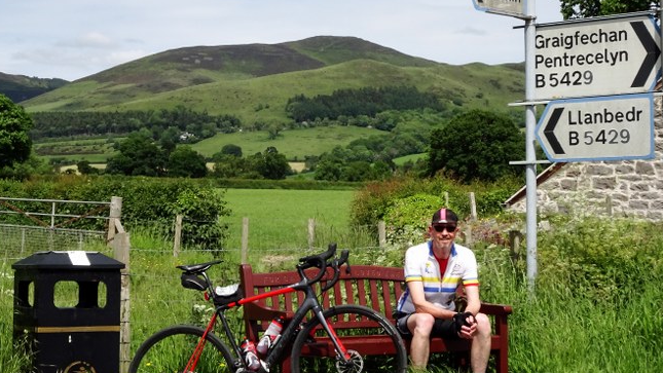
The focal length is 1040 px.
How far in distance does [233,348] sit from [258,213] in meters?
47.7

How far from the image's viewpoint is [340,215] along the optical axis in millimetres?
50026

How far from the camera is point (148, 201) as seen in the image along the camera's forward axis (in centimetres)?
2709

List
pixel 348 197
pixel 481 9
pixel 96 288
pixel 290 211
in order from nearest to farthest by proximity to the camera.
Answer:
1. pixel 96 288
2. pixel 481 9
3. pixel 290 211
4. pixel 348 197

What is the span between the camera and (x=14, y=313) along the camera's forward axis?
7169mm

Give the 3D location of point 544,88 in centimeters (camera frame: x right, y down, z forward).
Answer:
(208, -96, 1020)

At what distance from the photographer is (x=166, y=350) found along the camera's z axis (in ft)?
26.2

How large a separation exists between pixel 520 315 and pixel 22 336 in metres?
4.10

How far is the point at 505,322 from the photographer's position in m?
7.95

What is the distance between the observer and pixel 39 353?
266 inches

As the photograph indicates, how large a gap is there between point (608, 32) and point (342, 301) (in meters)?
3.62

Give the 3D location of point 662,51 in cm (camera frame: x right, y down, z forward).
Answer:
(307, -125, 969)

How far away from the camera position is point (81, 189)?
30500 mm

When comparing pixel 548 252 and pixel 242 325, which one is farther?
pixel 548 252

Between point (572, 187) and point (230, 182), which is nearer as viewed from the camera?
point (572, 187)

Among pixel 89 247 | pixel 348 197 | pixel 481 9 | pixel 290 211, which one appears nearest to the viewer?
pixel 481 9

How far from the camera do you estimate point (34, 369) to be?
6785 mm

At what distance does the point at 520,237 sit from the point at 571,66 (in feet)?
5.78

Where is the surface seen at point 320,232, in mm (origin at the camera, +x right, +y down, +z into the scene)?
(-221, 903, 20237)

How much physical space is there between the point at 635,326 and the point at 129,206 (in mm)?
20506

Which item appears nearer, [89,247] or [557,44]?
[557,44]

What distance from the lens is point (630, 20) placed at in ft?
32.1

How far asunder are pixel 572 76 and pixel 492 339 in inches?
132
